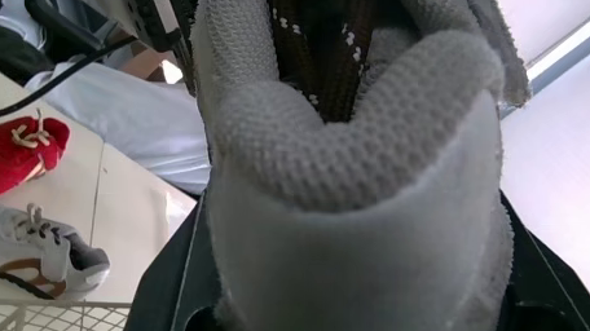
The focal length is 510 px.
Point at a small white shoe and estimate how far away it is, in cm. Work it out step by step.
Location: (36, 252)
Edge pixels: (5, 279), (36, 207)
Span in the image = √((36 - 5)² + (279 - 207)²) = 78 px
True span ≈ 7.4 cm
Depth = focal length · true span / span in the image = 510 · 7.4 / 78 = 48.4 cm
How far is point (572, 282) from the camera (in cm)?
6.8
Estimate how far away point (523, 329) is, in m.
0.067
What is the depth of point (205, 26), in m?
0.071
